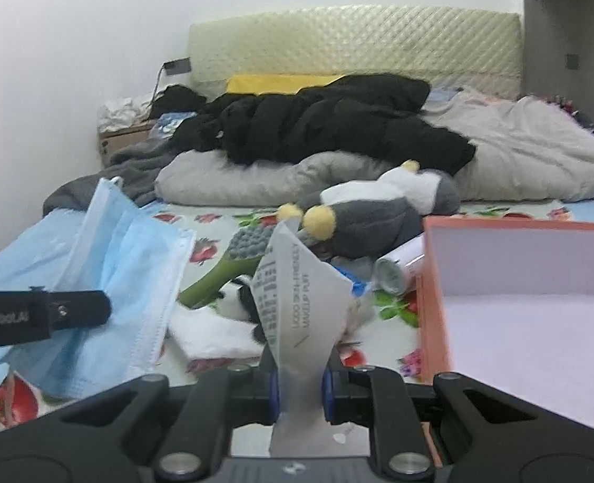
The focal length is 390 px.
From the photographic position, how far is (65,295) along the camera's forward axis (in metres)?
0.16

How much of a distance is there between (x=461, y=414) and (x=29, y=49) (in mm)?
1920

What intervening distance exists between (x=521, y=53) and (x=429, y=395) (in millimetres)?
2299

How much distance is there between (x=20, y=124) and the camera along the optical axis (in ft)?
4.33

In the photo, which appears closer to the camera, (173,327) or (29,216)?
(173,327)

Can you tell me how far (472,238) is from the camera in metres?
0.48

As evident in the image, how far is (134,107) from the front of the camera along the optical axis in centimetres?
187.9

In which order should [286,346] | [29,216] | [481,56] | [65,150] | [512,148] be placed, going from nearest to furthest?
[286,346] < [512,148] < [29,216] < [65,150] < [481,56]

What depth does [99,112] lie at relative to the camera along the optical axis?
1.82 metres

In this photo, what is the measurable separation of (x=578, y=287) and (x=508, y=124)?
0.81 m

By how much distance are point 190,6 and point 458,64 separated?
1536 mm

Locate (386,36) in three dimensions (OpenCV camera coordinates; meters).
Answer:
(0.469, -1.083, 1.822)

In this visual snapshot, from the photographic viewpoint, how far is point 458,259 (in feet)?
1.63

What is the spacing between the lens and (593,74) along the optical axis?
1.56m

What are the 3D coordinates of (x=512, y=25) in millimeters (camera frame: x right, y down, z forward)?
(1175, -1197, 1665)

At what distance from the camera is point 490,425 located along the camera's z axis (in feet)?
0.20

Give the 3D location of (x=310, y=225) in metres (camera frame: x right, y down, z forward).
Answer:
(0.019, -0.023, 0.563)

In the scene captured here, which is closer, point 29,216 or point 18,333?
point 18,333

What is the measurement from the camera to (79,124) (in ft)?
5.54

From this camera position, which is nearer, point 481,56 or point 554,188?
point 554,188

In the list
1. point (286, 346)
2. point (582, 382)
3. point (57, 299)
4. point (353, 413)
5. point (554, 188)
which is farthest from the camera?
point (554, 188)

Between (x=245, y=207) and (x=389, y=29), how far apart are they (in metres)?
1.53

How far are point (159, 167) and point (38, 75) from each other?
3.150ft
